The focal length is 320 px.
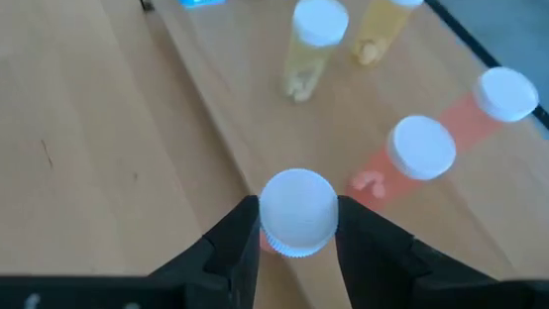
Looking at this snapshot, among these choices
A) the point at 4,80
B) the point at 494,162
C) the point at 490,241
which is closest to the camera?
the point at 490,241

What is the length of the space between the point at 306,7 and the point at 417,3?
6.9cm

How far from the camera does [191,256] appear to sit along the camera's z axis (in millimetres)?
65

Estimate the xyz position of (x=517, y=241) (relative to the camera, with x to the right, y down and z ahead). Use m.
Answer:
(0.138, 0.049, 0.184)

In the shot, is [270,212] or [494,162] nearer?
[270,212]

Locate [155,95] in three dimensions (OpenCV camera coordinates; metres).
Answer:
(-0.092, -0.046, 0.246)

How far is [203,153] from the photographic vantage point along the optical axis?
230 mm

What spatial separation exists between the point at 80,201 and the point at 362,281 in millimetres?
192

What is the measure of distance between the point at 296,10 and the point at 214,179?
0.12 metres

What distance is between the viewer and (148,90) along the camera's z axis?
24.7 centimetres

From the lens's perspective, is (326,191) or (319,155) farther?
(319,155)

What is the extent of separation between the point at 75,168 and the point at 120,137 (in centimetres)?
3.6

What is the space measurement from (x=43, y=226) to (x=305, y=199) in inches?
7.18

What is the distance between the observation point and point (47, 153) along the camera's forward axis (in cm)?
21.3

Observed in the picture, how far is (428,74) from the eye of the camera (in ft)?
0.76

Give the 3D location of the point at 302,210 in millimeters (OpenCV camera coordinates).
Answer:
(8, 17, 97)

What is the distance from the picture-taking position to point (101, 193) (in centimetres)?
20.7

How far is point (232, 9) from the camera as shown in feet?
0.75

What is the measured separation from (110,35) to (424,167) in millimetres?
262

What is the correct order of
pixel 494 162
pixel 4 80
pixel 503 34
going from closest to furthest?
1. pixel 494 162
2. pixel 4 80
3. pixel 503 34

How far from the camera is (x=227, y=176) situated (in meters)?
0.23

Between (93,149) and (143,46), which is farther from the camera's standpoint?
(143,46)

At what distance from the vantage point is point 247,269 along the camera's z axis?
0.247 ft
